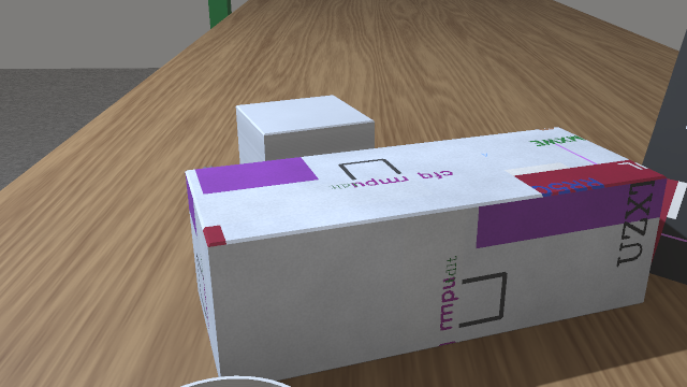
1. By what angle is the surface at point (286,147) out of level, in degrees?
90
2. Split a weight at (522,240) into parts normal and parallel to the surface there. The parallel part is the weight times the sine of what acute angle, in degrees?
90
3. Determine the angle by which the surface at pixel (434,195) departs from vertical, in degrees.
90
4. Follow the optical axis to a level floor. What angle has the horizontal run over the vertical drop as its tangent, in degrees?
67
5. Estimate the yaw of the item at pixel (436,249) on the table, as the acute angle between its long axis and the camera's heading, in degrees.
72
